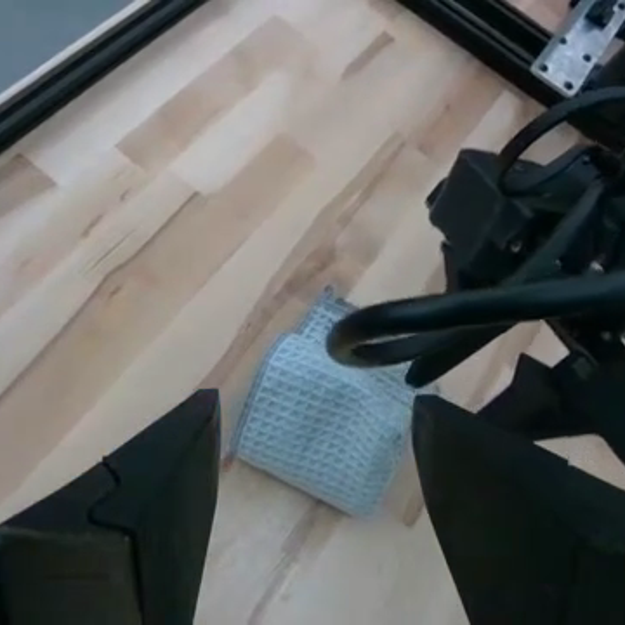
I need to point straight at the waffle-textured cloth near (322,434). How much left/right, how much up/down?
2.2 cm to the right, 12.7 cm down
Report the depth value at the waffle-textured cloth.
~34.0 cm
